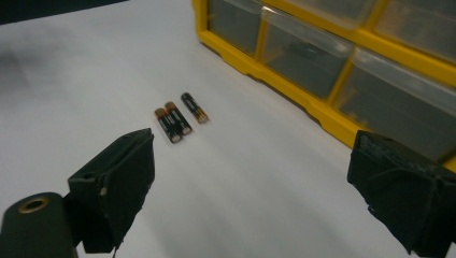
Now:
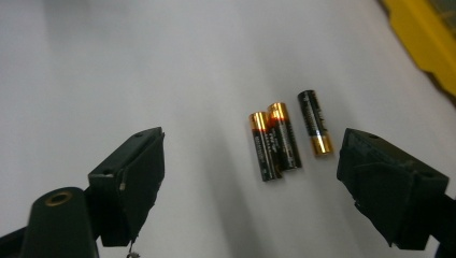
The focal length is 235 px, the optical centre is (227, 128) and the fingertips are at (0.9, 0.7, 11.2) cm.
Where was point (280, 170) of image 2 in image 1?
[178, 132]
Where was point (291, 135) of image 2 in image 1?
[180, 113]
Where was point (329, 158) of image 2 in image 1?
[208, 122]
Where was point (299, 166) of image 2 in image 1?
[191, 129]
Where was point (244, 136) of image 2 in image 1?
[153, 124]
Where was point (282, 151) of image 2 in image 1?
[177, 123]
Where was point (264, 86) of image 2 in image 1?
[158, 97]
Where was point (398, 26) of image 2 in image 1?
[227, 59]
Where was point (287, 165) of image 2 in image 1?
[181, 127]
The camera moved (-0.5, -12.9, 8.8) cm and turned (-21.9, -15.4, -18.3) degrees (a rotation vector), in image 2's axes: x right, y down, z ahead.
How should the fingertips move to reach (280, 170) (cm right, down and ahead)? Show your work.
Same point in image 1: (178, 132)
Lens distortion: small
Without the rotation = (178, 132) rotated by (21.9, 15.4, 18.3) degrees = (257, 33)
Parallax in y = 33 − 170 = -137 px
Pixels from centre = 33 − 128 = -95 px
Depth = (focal length × move down − pixels from centre × move ahead) / parallax = (235 × (-12.9) − (-95) × 8.8) / (-137) = (-3031.5 − (-836)) / (-137) = -2195.5 / (-137) = 16.0 cm
Right of the camera = (x − centre x) × depth / focal length = (280 − 227) × 16.0 / 235 = 3.6 cm
Down from the camera = (y − centre y) × depth / focal length = (170 − 128) × 16.0 / 235 = 2.9 cm
From the fingertips = (right, down, depth) − fingertips = (3.6, 2.9, 16.0) − (0.9, 0.7, 11.2) = (2.7, 2.2, 4.8) cm
Between the fingers? no
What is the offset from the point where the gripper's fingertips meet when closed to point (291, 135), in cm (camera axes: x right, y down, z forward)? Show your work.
Same point in image 1: (180, 113)
Lens distortion: small
Without the rotation = (180, 113) rotated by (21.9, 15.4, 18.3) degrees = (265, 12)
Parallax in y = 12 − 135 = -123 px
Pixels from centre = 12 − 128 = -116 px
Depth = (focal length × move down − pixels from centre × move ahead) / parallax = (235 × (-12.9) − (-116) × 8.8) / (-123) = (-3031.5 − (-1020.8)) / (-123) = -2010.7 / (-123) = 16.3 cm
Right of the camera = (x − centre x) × depth / focal length = (291 − 227) × 16.3 / 235 = 4.4 cm
Down from the camera = (y − centre y) × depth / focal length = (135 − 128) × 16.3 / 235 = 0.5 cm
From the fingertips = (right, down, depth) − fingertips = (4.4, 0.5, 16.3) − (0.9, 0.7, 11.2) = (3.5, -0.2, 5.1) cm
Between the fingers? no
